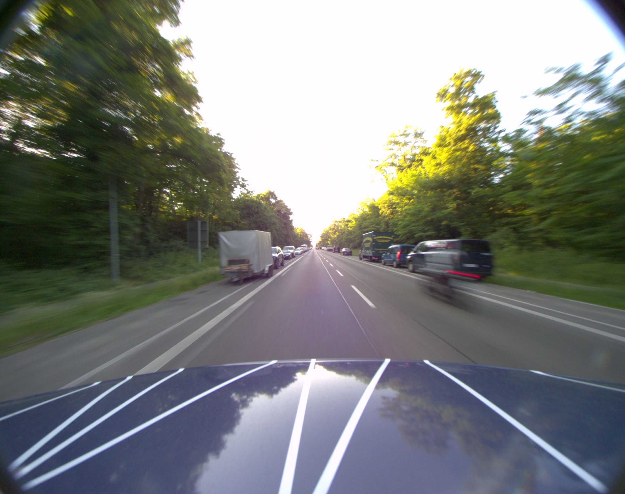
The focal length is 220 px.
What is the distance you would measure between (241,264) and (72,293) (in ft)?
20.7

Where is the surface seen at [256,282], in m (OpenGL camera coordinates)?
(-2.82, -1.66, -10.91)

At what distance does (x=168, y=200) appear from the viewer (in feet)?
76.6

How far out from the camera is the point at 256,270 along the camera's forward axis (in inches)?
397

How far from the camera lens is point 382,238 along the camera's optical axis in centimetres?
2196

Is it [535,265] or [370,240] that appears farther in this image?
[370,240]

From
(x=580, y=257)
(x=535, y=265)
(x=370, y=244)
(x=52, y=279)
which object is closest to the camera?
(x=580, y=257)

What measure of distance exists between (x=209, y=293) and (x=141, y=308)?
8.01 ft

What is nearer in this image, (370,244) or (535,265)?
(535,265)

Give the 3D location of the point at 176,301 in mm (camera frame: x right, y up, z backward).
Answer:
(-4662, -1775, -7450)

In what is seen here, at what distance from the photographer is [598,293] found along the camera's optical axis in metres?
2.62

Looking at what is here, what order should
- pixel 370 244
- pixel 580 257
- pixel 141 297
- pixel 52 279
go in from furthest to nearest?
1. pixel 370 244
2. pixel 52 279
3. pixel 141 297
4. pixel 580 257

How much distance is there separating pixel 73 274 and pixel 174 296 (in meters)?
6.52

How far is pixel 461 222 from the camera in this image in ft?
76.4

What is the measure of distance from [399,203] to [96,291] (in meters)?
32.4

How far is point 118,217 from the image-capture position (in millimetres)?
11124

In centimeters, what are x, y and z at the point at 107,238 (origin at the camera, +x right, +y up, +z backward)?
(-1012, 55, -1077)

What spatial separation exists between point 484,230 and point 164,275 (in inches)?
1011

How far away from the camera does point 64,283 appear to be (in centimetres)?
877

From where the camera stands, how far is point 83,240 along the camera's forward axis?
401 inches

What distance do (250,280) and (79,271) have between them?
7888mm

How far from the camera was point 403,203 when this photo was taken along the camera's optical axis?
32017 mm

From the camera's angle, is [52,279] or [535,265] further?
[535,265]
